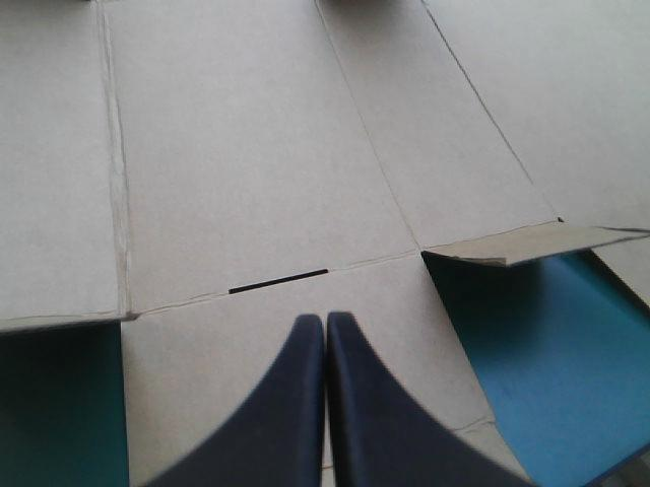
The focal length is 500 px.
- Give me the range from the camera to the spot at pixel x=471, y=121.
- 40.6 cm
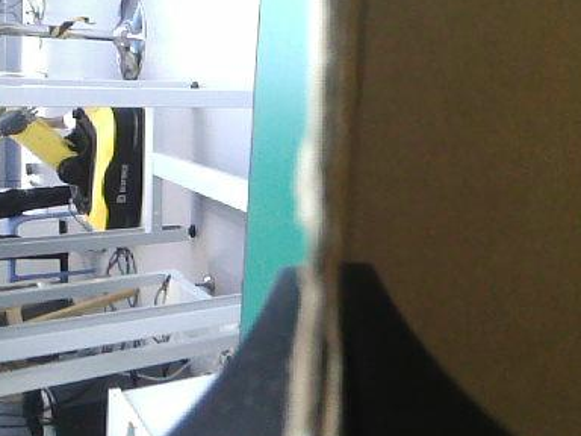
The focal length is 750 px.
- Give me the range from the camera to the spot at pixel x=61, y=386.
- 242.9 cm
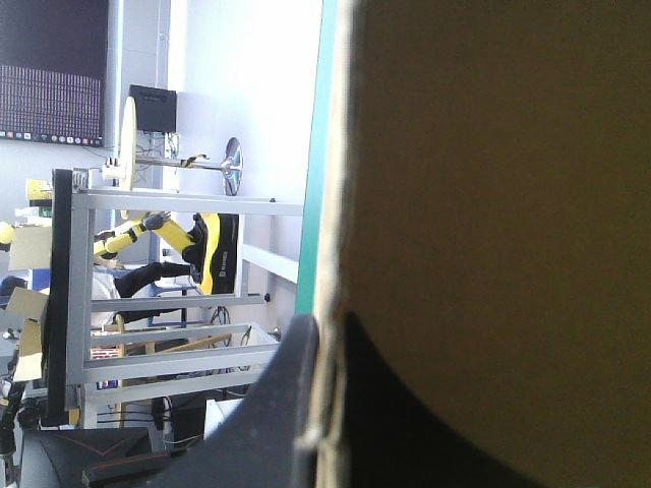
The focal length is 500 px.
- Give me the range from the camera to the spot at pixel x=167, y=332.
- 331.1 cm
